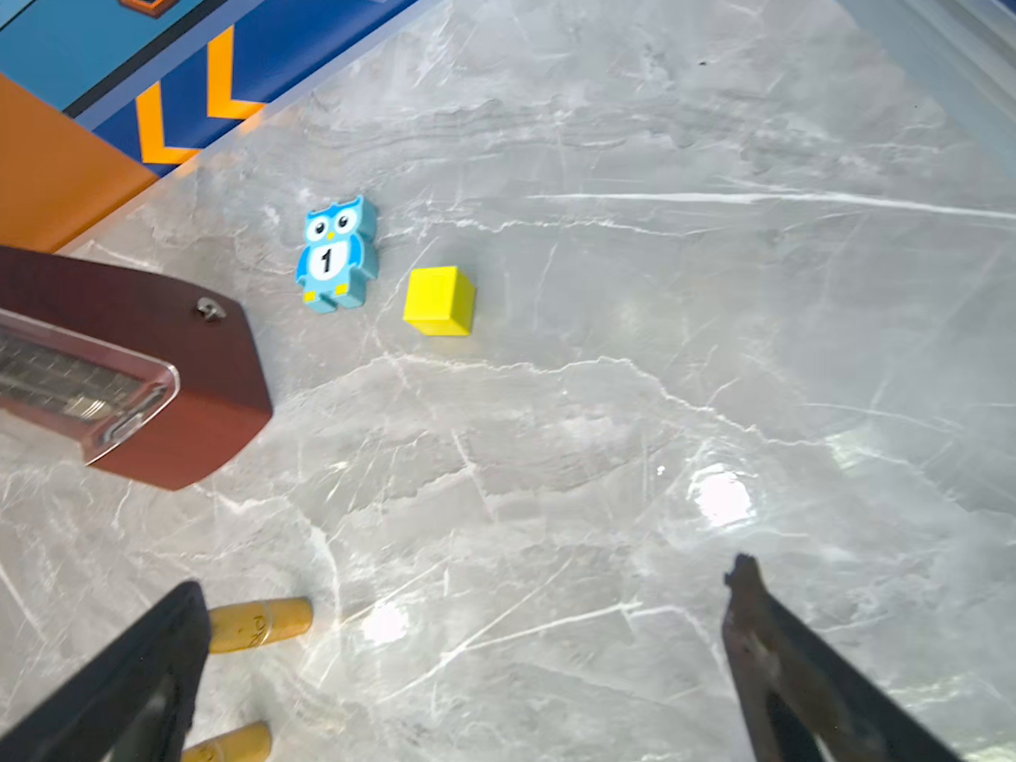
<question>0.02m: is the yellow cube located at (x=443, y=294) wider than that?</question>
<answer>Yes.</answer>
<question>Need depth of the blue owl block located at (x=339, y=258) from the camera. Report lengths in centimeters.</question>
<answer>About 34.3cm.</answer>
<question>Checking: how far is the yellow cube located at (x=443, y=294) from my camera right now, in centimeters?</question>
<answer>About 28.8cm.</answer>
